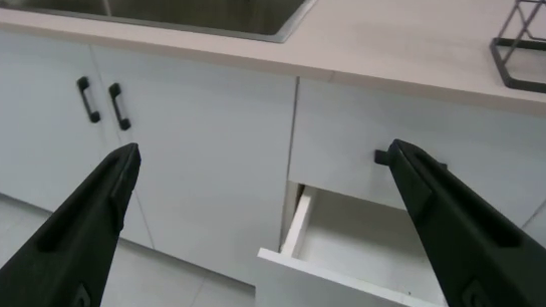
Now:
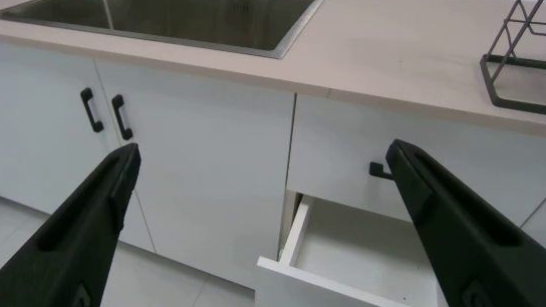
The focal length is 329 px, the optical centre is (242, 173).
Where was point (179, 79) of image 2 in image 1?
[177, 65]
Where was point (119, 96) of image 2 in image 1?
[117, 85]
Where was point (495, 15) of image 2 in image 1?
[503, 2]
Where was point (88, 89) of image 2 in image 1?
[85, 78]
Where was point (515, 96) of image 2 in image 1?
[528, 77]
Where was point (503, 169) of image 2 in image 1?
[514, 154]
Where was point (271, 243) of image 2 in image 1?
[272, 235]
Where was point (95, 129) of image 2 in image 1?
[92, 120]
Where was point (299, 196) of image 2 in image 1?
[301, 187]
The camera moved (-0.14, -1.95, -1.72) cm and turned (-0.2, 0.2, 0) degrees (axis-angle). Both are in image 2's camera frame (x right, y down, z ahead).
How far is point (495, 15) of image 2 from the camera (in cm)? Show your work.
Same point in image 1: (503, 2)
Lens distortion: small
Without the rotation = (503, 2) rotated by (0.2, -0.2, 0) degrees = (502, 1)
Shift in y = 1 − 15 = -14 px
Pixels from centre = 1 − 173 = -172 px
Depth = (focal length × move down − pixels from centre × move ahead) ÷ shift = (329 × (-1.95) − (-172) × (-1.72)) ÷ (-14) = (-641.55 − 295.84) ÷ (-14) = -937.39 ÷ (-14) = 67.0 cm
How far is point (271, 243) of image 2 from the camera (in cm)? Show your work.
Same point in image 1: (272, 235)
Lens distortion: small
Without the rotation = (272, 235) rotated by (0.2, -0.2, 0) degrees = (271, 234)
Shift in y = 234 − 243 = -9 px, too small to triangulate
Depth ≈ 73.3 cm
